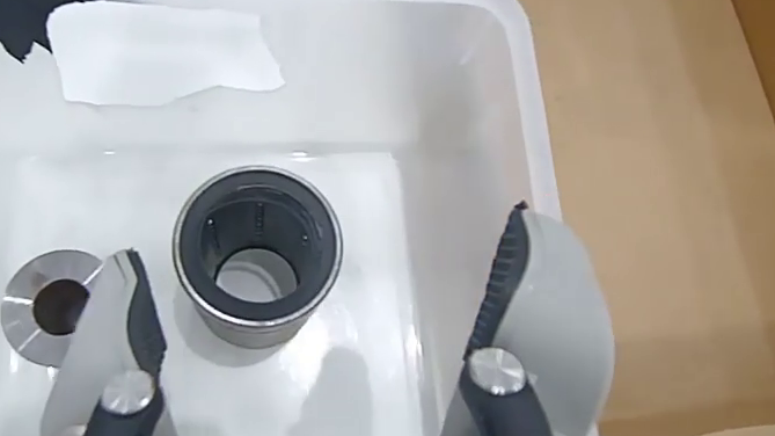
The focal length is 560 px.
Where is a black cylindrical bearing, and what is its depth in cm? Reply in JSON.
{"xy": [263, 225], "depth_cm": 19.4}
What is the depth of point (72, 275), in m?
0.18
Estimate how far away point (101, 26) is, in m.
0.17
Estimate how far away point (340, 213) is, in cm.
24.9
